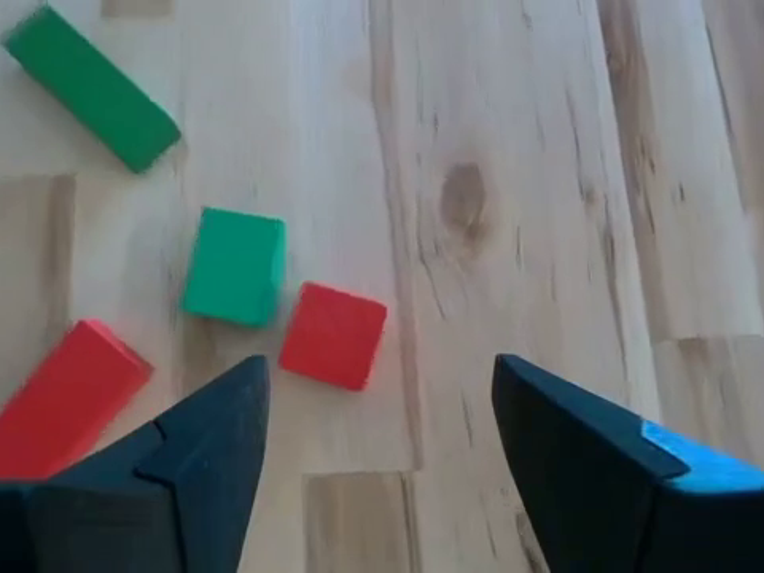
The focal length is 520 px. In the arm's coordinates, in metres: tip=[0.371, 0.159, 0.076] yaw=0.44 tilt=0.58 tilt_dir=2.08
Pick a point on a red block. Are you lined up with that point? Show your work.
Red block: at (336, 325)
Spot straight below the gripper: (378, 387)
Error right in the picture ≈ -0.013 m
Error up in the picture ≈ 0.018 m
Picture right, in the arm's axes = (cos(yaw), sin(yaw)) = (cos(0.44), sin(0.44)) = (0.905, 0.426)
Picture up, in the arm's axes = (-sin(yaw), cos(yaw)) = (-0.426, 0.905)
Move = error right × picture right + error up × picture up = -0.013 × (0.905, 0.426) + 0.018 × (-0.426, 0.905) = (-0.019, 0.011) m
Goal = tip + move = (0.371, 0.159) + (-0.019, 0.011) = (0.352, 0.170) m
Length of the move = √((-0.019)² + 0.011²) = 0.022 m
Lined up (within 0.02 m)? 0.022 ≥ 0.02, so no
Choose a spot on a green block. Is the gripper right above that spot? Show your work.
Green block: at (64, 62)
Spot straight below the gripper: (378, 387)
Error right in the picture ≈ -0.121 m
Error up in the picture ≈ 0.124 m
Picture right, in the arm's axes = (cos(yaw), sin(yaw)) = (cos(0.44), sin(0.44)) = (0.905, 0.426)
Picture up, in the arm's axes = (-sin(yaw), cos(yaw)) = (-0.426, 0.905)
Move = error right × picture right + error up × picture up = -0.121 × (0.905, 0.426) + 0.124 × (-0.426, 0.905) = (-0.162, 0.061) m
Goal = tip + move = (0.371, 0.159) + (-0.162, 0.061) = (0.209, 0.220) m
Length of the move = √((-0.162)² + 0.061²) = 0.173 m
Lined up (within 0.02 m)? 0.173 ≥ 0.02, so no
